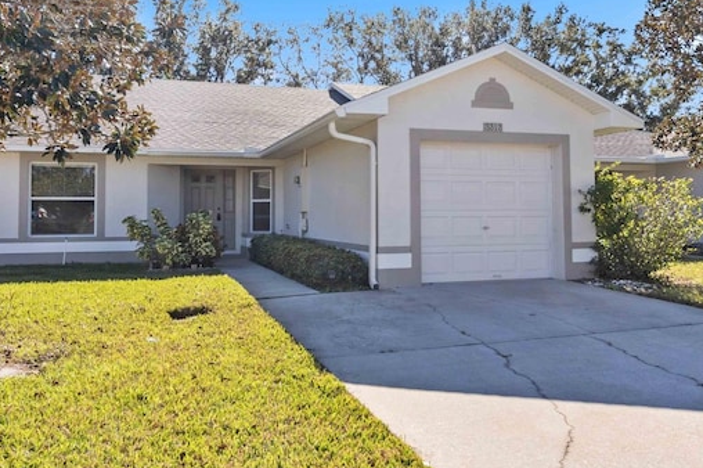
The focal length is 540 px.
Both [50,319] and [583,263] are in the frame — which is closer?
[50,319]

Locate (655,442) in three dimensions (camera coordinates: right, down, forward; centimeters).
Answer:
(193, 132, 357)

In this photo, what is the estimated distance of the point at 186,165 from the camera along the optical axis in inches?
541

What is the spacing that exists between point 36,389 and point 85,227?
9.39 m

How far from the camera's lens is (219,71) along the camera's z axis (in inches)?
1290

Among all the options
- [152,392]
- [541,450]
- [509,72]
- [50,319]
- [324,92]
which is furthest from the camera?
[324,92]

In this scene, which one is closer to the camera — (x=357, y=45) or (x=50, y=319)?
(x=50, y=319)

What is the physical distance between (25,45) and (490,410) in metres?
4.44

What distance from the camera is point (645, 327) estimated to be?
653cm

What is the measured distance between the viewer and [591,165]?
10.3 metres

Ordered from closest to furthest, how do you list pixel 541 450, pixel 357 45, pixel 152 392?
pixel 541 450 → pixel 152 392 → pixel 357 45

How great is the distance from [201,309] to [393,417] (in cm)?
415

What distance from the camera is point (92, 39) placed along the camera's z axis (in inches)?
184

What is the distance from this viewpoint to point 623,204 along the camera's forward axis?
9985mm

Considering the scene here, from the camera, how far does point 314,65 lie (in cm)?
3540

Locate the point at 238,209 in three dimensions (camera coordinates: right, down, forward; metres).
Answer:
(-3.07, -0.67, 14.61)

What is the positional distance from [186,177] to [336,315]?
8.63 meters

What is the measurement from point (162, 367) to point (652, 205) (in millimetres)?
8910

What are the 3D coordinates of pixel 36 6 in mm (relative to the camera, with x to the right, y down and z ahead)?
(-2540, -1836, 4229)

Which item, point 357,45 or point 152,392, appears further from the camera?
point 357,45

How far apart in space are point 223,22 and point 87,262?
2375 centimetres

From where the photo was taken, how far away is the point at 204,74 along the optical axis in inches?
1275

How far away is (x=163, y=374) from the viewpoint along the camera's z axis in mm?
4665
